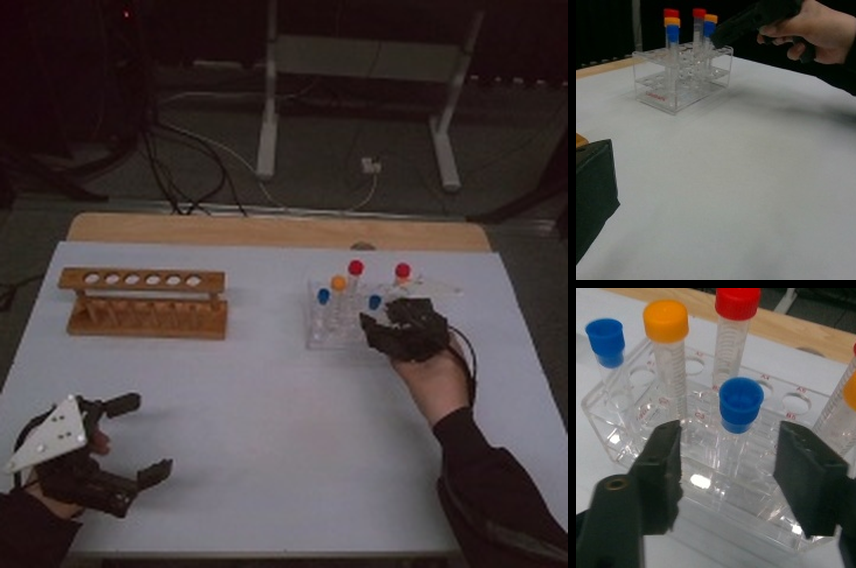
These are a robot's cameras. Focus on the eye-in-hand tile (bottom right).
the short blue-capped tube at pixel (741,405) depth from viewpoint - 9.4 cm
the short blue-capped tube at pixel (741,405) aperture needed - 1.5 cm
the short blue-capped tube at pixel (741,405) measured length - 2.2 cm
